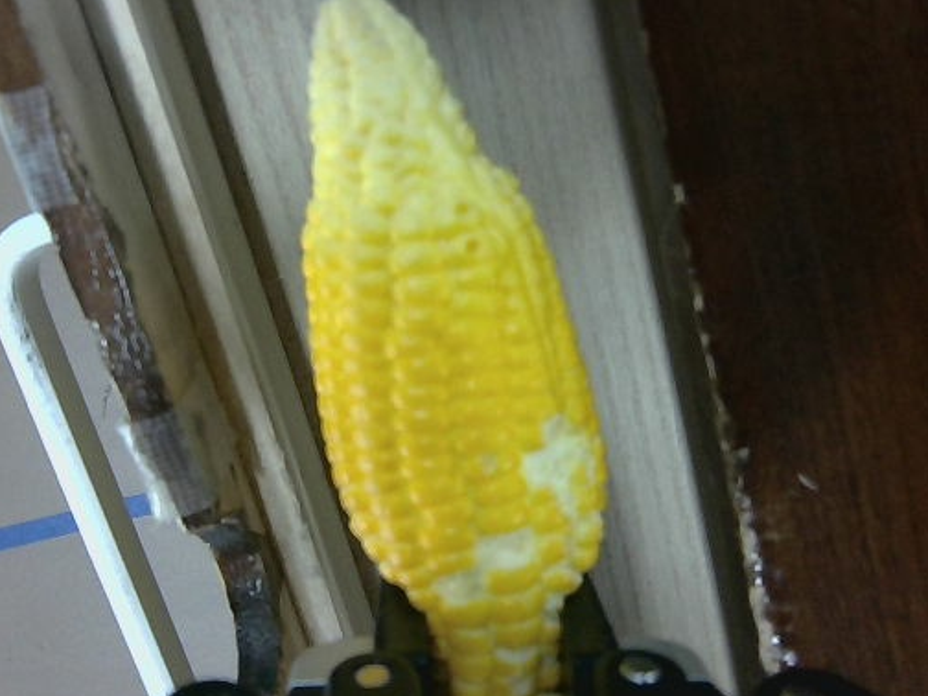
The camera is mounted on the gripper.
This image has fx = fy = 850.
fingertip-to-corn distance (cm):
6
